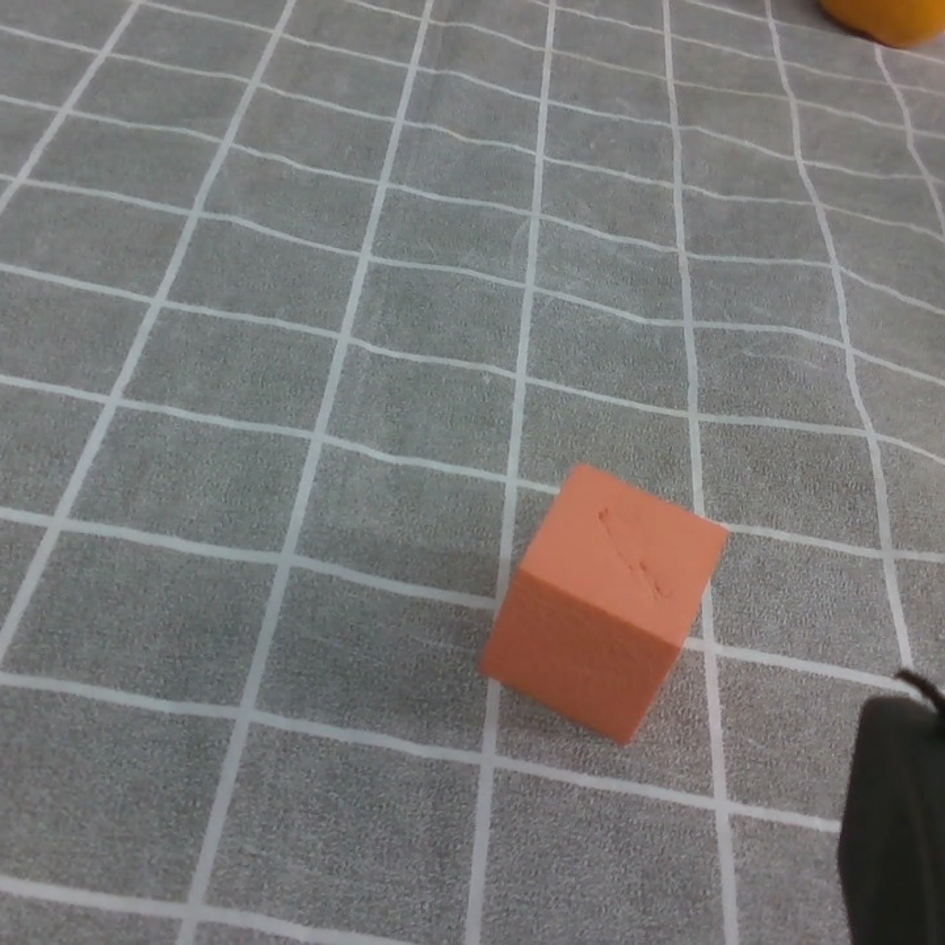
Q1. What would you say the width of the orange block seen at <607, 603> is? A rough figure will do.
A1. 3cm

